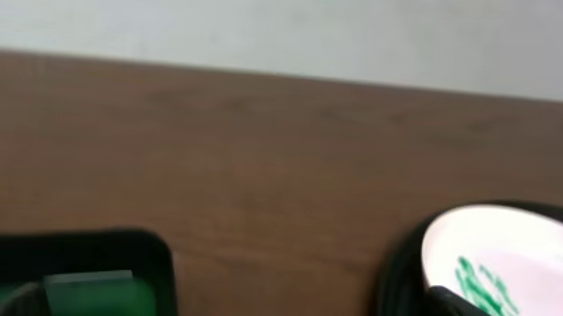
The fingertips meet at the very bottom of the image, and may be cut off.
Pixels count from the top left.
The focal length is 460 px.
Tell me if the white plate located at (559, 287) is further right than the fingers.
Yes.

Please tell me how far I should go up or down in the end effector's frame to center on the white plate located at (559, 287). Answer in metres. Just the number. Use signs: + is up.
-0.163

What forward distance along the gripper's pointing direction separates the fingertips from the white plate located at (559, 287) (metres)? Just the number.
0.180

